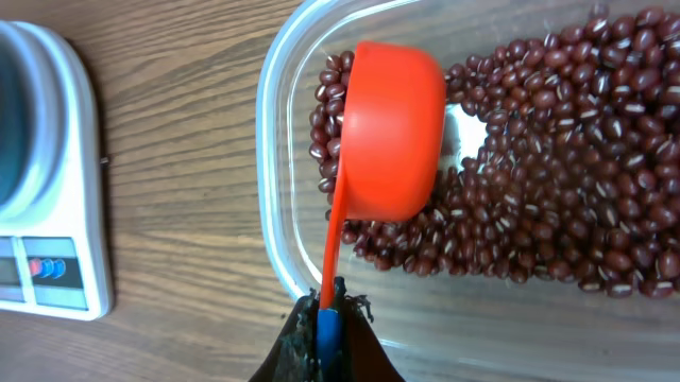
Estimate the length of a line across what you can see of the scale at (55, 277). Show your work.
Real size ≈ 20.7 cm
Edge pixels: (56, 34), (56, 315)
Size in the image = 315 - 34 = 281 px
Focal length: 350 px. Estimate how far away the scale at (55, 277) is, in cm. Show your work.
Depth = focal length · real size / size in the image = 350 · 20.7 / 281 = 25.8 cm
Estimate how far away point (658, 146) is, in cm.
10.7
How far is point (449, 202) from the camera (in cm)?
14.0
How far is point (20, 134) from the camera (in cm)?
21.3
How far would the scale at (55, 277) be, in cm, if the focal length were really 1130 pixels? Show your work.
Depth = focal length · real size / size in the image = 1130 · 20.7 / 281 = 83.2 cm
